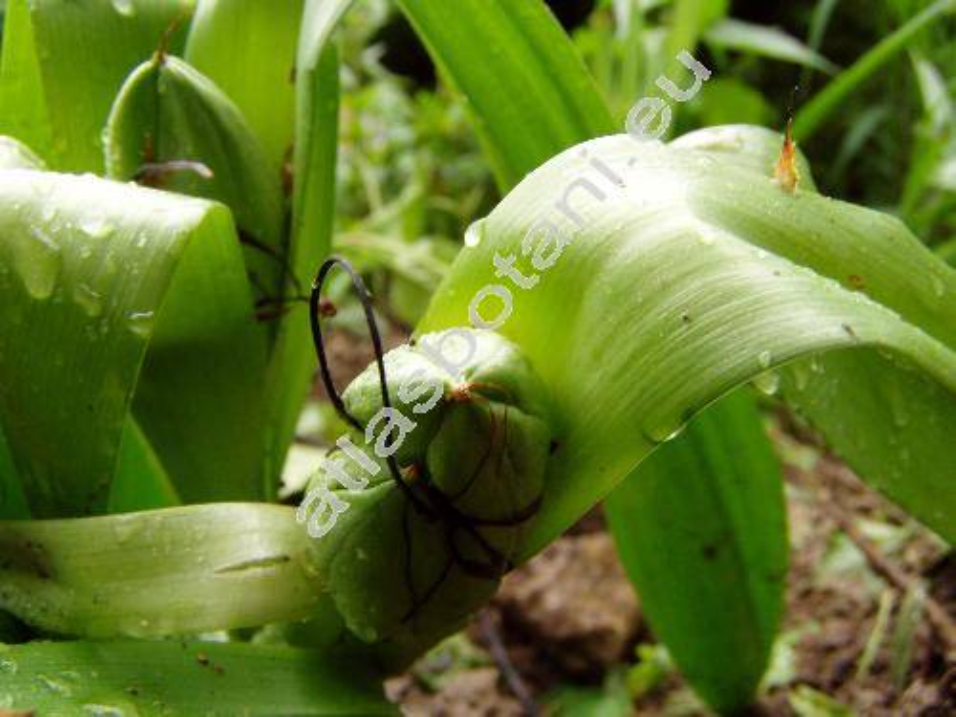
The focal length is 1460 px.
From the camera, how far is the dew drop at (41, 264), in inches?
Close to 7.5in.
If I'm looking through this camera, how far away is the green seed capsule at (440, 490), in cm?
It's 18.5cm away.
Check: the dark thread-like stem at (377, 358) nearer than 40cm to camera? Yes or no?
yes
